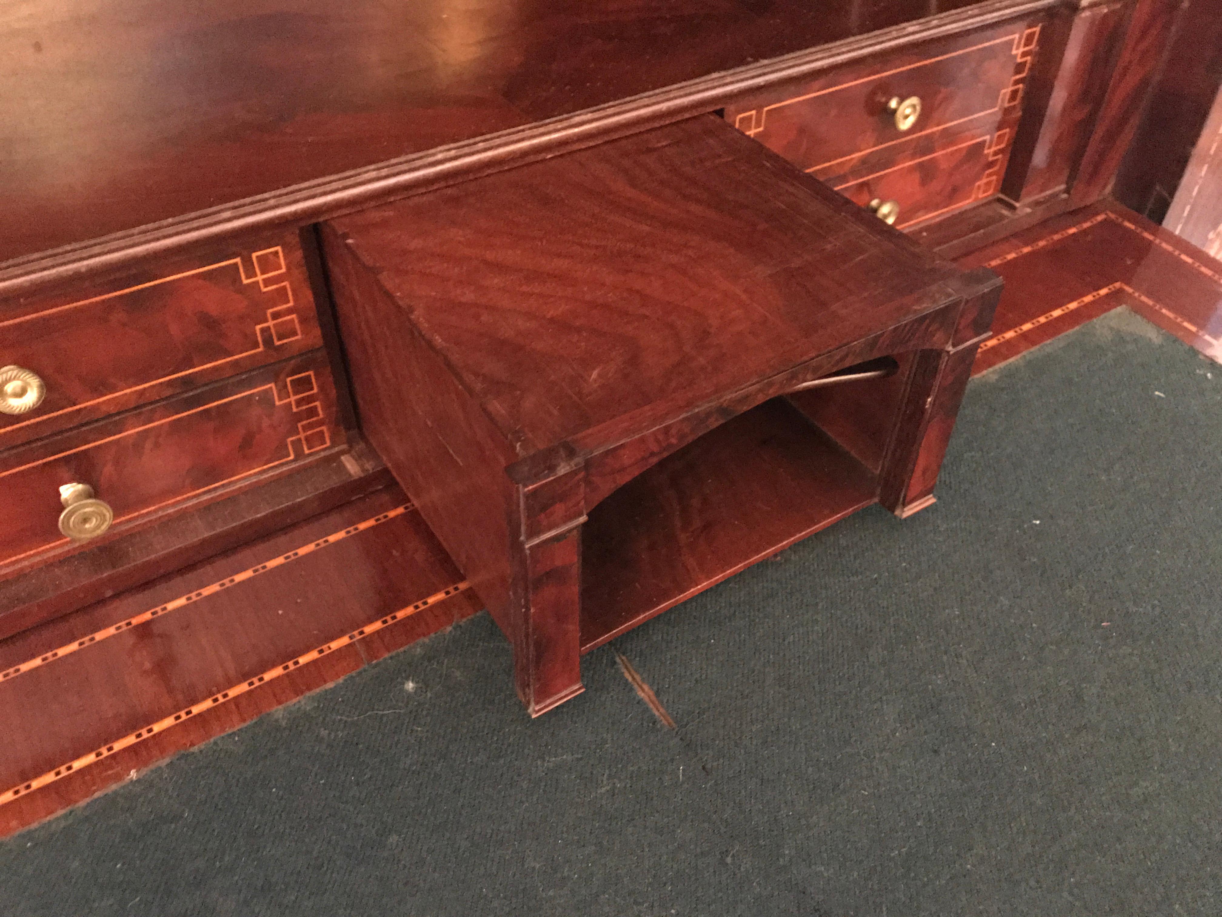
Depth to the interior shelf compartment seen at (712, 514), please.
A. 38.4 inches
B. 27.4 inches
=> B. 27.4 inches
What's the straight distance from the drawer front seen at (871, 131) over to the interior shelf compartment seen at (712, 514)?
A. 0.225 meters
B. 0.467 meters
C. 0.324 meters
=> A. 0.225 meters
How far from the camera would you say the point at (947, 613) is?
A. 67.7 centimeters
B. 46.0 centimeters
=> A. 67.7 centimeters
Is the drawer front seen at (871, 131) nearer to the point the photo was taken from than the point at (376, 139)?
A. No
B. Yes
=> A. No
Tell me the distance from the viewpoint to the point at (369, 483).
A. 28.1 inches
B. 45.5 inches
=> A. 28.1 inches
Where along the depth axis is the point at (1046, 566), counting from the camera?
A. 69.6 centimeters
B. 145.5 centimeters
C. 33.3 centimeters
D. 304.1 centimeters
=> A. 69.6 centimeters
